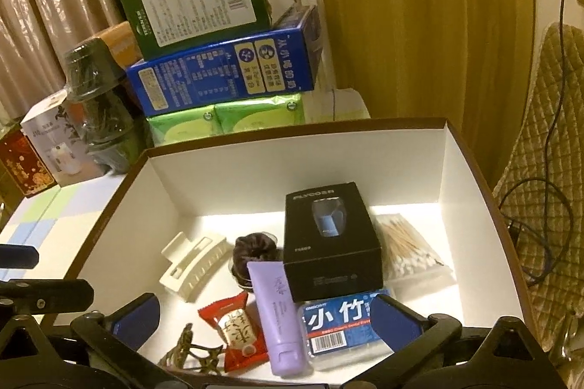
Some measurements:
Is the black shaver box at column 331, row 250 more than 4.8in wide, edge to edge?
No.

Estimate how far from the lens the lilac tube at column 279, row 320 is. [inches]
Roughly 10.4in.

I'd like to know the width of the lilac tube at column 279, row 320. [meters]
Roughly 0.032m.

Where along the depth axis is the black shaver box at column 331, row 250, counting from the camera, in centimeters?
Roughly 24.9cm.

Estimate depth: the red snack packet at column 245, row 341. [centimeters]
Roughly 26.5cm.

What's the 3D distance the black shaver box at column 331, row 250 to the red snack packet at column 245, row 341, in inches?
Roughly 4.3in.

